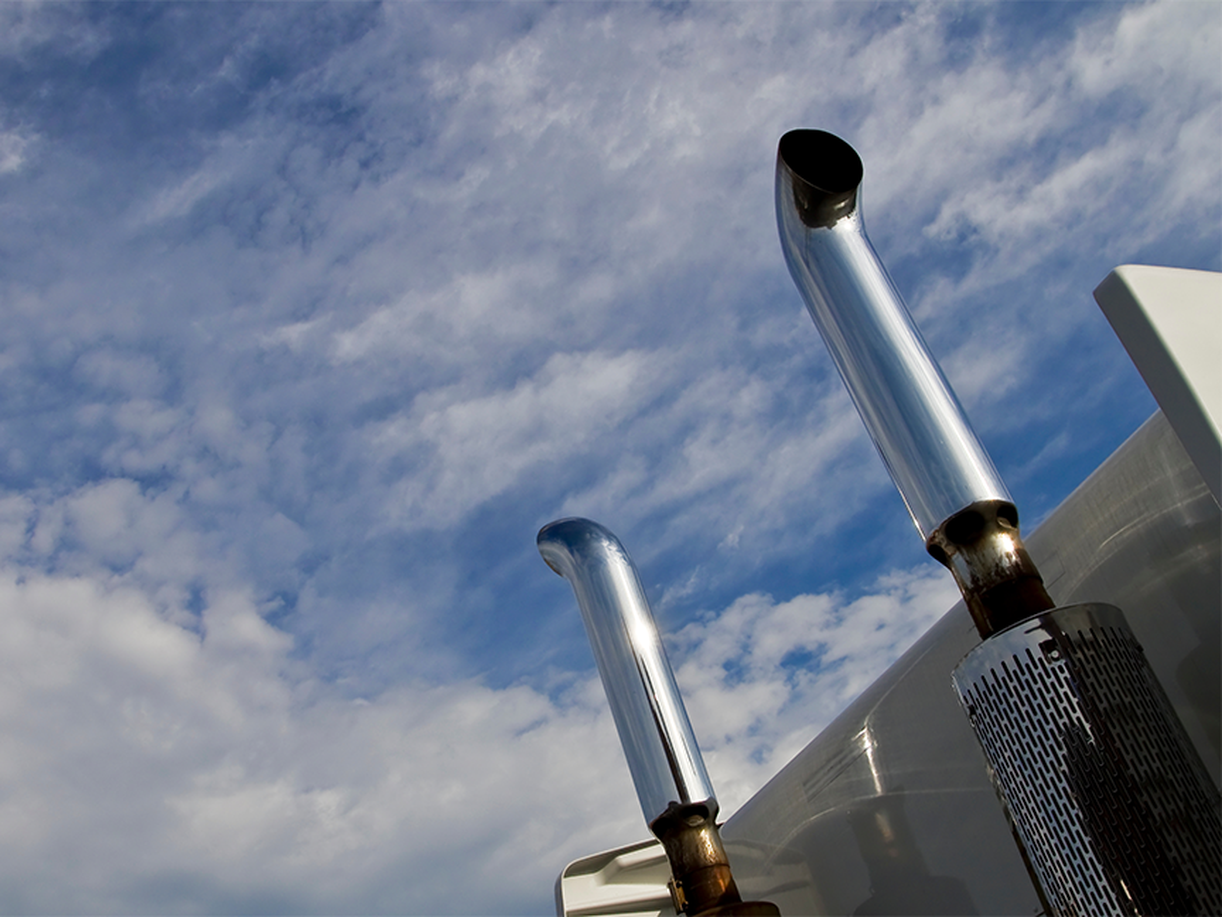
the tall chrome exhaust pipe located at (900, 381) grasp width: 0.12 metres
